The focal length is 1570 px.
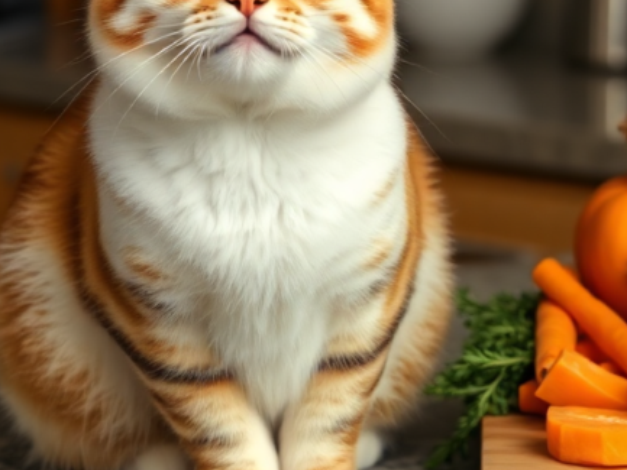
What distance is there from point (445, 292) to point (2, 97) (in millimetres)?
1774

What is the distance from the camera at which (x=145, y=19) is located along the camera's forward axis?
0.85 meters

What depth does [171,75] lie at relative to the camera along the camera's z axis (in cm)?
84

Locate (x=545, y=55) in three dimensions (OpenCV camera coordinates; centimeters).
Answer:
(44, -34, 296)

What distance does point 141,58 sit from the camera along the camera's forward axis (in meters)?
0.85

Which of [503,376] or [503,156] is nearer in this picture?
[503,376]

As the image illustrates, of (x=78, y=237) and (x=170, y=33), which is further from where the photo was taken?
(x=78, y=237)

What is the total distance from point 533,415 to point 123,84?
1.08 ft

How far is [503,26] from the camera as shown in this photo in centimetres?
285

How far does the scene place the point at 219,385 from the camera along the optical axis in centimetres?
92

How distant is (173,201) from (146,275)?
5cm

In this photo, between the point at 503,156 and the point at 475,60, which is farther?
the point at 475,60

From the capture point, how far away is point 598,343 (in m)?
1.02

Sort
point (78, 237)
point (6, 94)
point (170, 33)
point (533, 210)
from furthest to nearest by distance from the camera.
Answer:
point (6, 94), point (533, 210), point (78, 237), point (170, 33)

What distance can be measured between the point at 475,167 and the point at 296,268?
1.40m

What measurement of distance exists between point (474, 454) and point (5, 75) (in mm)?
1787

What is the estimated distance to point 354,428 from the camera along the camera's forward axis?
95 centimetres

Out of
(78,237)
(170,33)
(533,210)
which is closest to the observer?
(170,33)

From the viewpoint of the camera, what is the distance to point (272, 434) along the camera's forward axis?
99 centimetres

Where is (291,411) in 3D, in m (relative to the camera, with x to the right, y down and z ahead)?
(-0.01, 0.11, 0.95)

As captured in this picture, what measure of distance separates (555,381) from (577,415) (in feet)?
0.17

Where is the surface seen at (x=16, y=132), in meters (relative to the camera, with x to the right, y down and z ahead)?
(-0.50, -0.18, 2.73)

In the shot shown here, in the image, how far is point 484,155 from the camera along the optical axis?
7.24 ft
